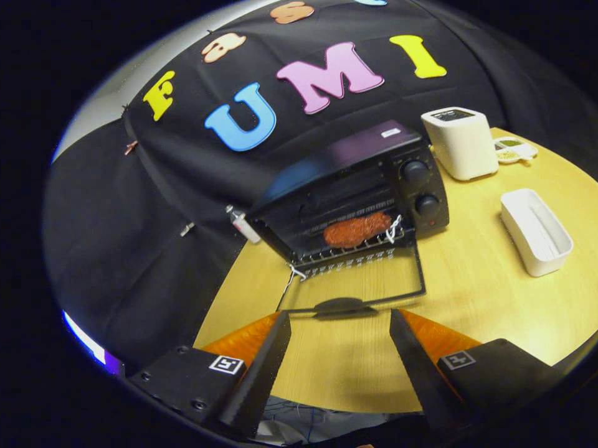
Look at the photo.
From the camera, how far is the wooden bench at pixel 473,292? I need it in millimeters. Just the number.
172

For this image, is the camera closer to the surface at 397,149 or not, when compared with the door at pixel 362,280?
yes

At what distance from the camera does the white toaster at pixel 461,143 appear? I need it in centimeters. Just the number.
27.2

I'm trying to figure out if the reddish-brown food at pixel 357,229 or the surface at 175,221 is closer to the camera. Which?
reddish-brown food at pixel 357,229

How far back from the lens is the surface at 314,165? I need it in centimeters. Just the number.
35.8

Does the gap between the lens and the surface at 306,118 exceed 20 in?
yes

